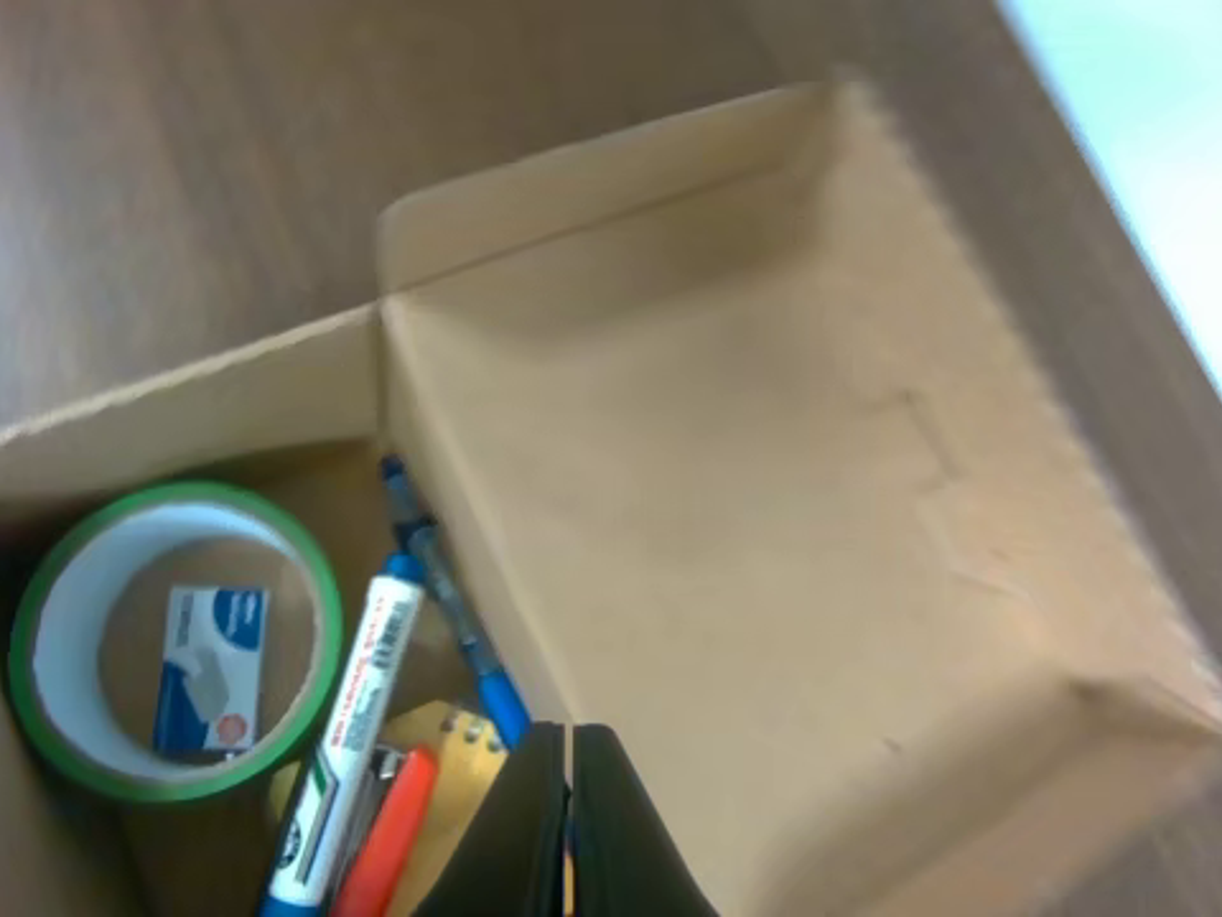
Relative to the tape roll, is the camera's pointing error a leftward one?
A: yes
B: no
B: no
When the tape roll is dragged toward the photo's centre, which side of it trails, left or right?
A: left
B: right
A: left
